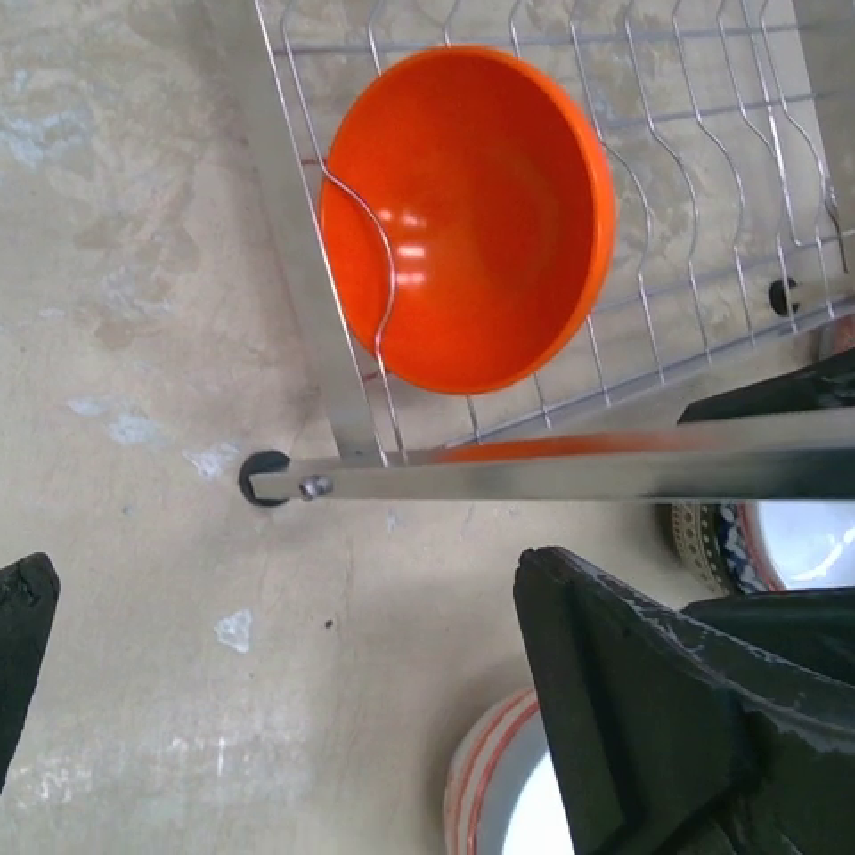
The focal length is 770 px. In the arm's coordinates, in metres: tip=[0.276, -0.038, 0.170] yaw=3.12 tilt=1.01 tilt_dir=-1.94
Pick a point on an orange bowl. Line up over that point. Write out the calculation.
Orange bowl: at (467, 152)
Spot straight below the gripper: (112, 534)
Gap right in the picture ~ 0.093 m
Gap up in the picture ~ 0.131 m
Picture right, in the arm's axes = (cos(yaw), sin(yaw)) = (cos(3.12), sin(3.12)) = (-1.000, 0.022)
Picture up, in the arm's axes = (-sin(yaw), cos(yaw)) = (-0.022, -1.000)
Move = gap right * picture right + gap up * picture up = 0.093 * (-1.000, 0.022) + 0.131 * (-0.022, -1.000) = (-0.096, -0.129) m
New position = tip + move = (0.276, -0.038) + (-0.096, -0.129) = (0.180, -0.167) m
Length of the move = sqrt((-0.096)**2 + (-0.129)**2) = 0.161 m
Already lined up (within 0.02 m)? 0.161 >= 0.02, so no
